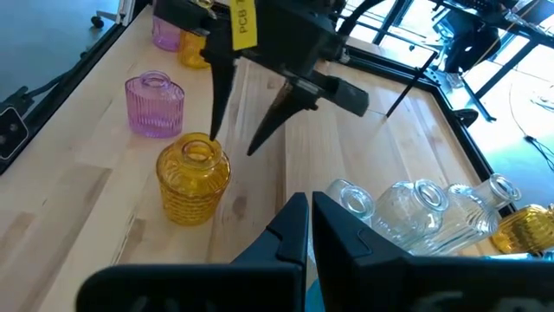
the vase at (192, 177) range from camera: 26.2 cm
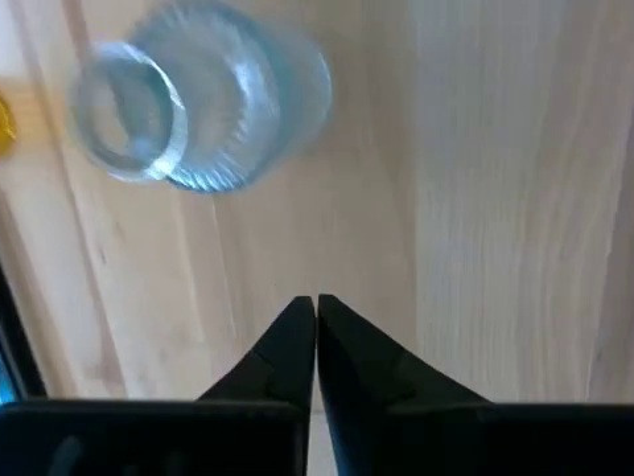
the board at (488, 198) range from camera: 20.9 cm
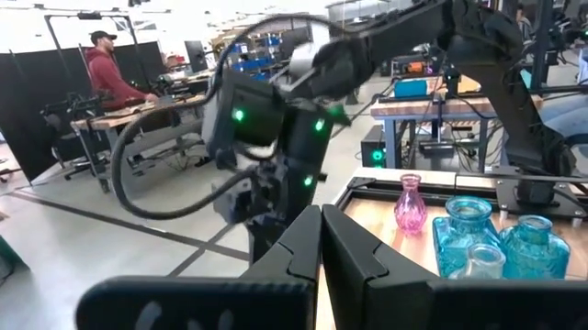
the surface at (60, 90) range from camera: 352.6 cm
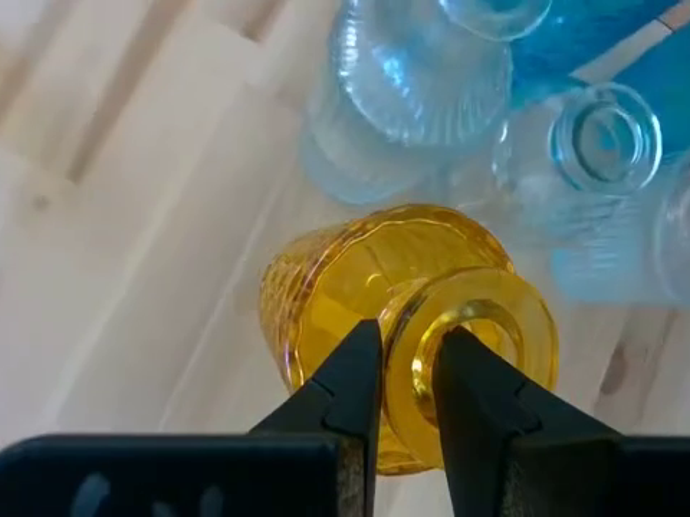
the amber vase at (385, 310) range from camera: 10.4 cm
